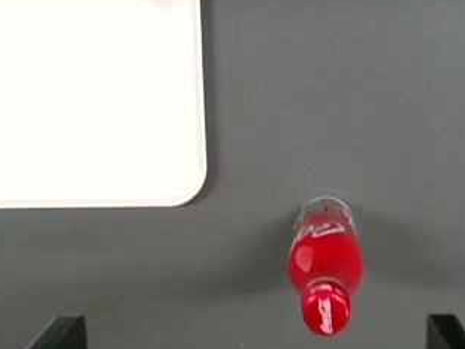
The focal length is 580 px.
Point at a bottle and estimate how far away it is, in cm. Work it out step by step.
Position in the image: (325, 262)
Edge pixels: (288, 273), (360, 259)
Apparent size = sqrt((360 - 288)^2 + (273 - 259)^2) = 73 px
Actual size: about 4.9 cm
Distance from the camera = focal length * actual size / apparent size = 580 * 4.9 / 73 = 38.9 cm
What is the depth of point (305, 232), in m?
0.415
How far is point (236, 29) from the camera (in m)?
0.489
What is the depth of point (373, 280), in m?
0.507
